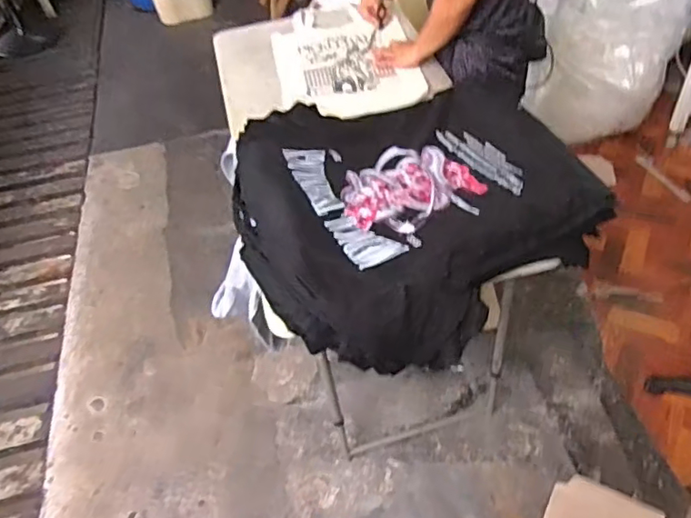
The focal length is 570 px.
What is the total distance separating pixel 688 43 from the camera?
7.606 feet

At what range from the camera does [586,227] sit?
1.119 metres

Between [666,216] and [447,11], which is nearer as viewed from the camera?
[447,11]

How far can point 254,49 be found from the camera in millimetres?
1888

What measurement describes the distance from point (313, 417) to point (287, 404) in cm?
9.5

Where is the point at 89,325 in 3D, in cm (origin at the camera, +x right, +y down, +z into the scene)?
(-94.6, 24.8, 218.0)

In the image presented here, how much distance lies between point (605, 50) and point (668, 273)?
36.53 inches

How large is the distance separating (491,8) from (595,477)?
130.5cm

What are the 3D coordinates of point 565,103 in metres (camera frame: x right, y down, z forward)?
(0.960, -0.682, 2.455)

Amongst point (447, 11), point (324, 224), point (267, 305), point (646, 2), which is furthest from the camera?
point (646, 2)

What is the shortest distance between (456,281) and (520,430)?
925 millimetres

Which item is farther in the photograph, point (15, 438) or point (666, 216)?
point (666, 216)

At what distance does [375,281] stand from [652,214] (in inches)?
71.07

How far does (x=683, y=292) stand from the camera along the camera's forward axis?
6.930 ft

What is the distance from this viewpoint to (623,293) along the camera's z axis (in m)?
2.033

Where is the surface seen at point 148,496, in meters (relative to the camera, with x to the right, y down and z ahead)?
(-0.576, 0.699, 1.718)

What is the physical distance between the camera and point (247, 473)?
1.707m

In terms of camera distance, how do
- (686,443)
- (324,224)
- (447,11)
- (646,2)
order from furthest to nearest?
(646,2)
(686,443)
(447,11)
(324,224)

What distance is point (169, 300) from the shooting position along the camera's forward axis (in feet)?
7.389

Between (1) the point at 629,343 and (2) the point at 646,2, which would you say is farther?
(2) the point at 646,2

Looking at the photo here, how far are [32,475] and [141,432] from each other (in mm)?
370

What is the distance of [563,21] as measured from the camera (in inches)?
90.25

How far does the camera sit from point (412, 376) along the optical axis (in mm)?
1884
